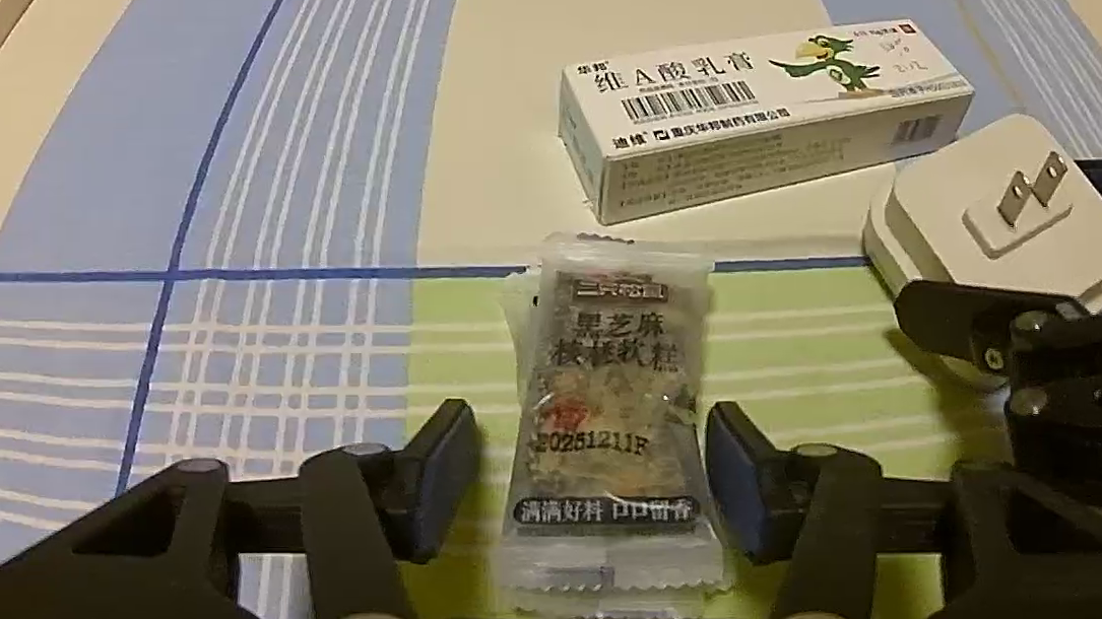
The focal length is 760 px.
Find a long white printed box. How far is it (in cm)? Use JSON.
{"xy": [677, 127], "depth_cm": 19.6}
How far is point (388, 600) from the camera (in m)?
0.066
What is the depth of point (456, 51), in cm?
25.3
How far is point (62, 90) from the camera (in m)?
0.236
